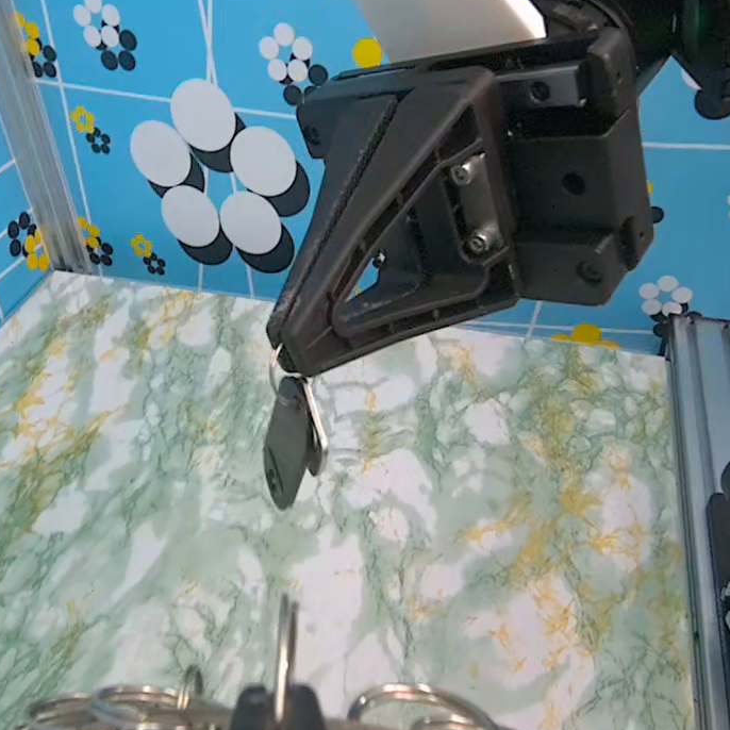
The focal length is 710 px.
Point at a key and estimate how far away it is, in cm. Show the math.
Position in the image: (293, 440)
Opposite edges: (294, 375), (294, 501)
Apparent size = 501 - 375 = 126 px
Real size ≈ 3.3 cm
Depth = focal length * real size / apparent size = 710 * 3.3 / 126 = 18.6 cm
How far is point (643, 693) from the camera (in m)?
0.46
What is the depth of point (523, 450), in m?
0.62
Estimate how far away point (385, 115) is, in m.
0.20
